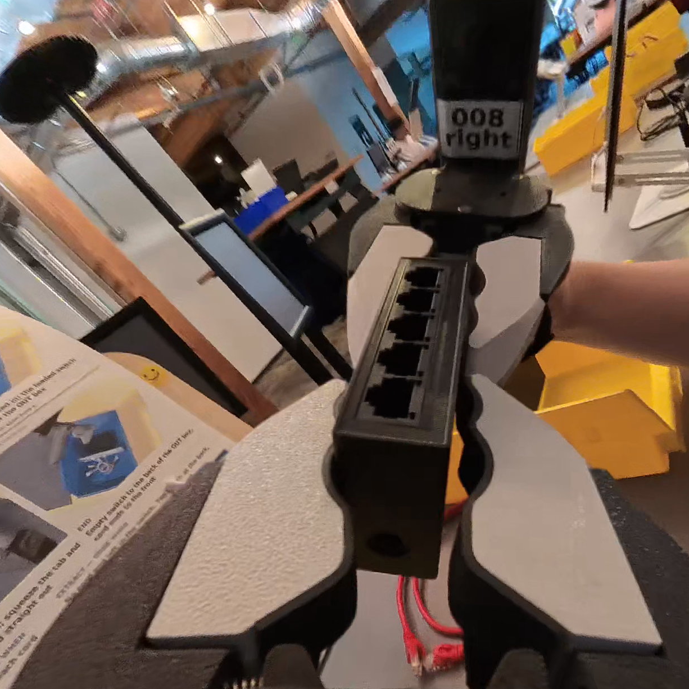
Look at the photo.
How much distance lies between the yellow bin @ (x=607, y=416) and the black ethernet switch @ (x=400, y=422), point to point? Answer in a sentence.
Taking depth into account, the yellow bin @ (x=607, y=416) and the black ethernet switch @ (x=400, y=422) are 29.6 cm apart.
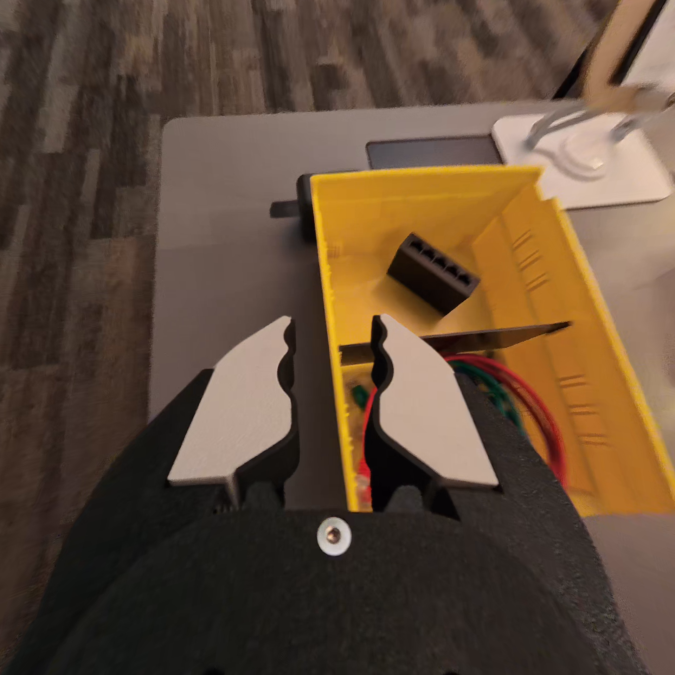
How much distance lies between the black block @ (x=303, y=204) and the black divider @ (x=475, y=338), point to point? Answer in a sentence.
Taking depth into account, the black block @ (x=303, y=204) and the black divider @ (x=475, y=338) are 21.1 cm apart.
